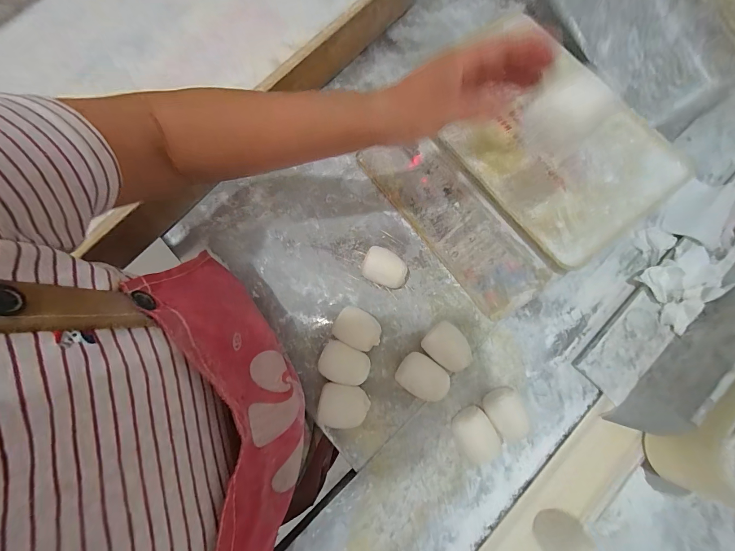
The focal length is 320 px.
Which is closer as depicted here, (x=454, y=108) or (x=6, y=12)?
(x=454, y=108)

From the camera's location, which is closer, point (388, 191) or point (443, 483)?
point (443, 483)

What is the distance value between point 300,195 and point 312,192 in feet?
0.064

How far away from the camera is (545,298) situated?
473 millimetres

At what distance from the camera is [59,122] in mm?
220

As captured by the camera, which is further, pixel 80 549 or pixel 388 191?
pixel 388 191

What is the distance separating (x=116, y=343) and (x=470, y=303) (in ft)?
1.339

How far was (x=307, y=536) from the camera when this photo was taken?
396 mm

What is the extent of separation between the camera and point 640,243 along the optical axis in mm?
493

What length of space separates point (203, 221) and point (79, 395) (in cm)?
34.6

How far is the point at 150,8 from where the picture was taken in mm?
607

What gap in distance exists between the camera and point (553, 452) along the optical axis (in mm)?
425

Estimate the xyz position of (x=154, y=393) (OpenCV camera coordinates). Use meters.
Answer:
(-0.155, 0.086, 0.234)

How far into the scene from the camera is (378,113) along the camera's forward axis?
0.879 ft

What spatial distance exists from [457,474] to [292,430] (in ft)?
0.744

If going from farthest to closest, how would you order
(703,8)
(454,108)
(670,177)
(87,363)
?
(703,8)
(670,177)
(454,108)
(87,363)

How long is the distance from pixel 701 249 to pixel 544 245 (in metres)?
0.282

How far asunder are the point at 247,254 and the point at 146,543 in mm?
347

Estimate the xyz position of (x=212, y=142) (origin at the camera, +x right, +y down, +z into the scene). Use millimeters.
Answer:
(-142, -121, 293)

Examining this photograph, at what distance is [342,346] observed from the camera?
16.50 inches

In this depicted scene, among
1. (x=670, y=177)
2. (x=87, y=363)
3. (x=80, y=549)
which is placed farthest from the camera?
(x=670, y=177)

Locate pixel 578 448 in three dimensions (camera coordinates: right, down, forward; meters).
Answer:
(0.281, 0.229, 0.427)

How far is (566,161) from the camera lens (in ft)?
1.364
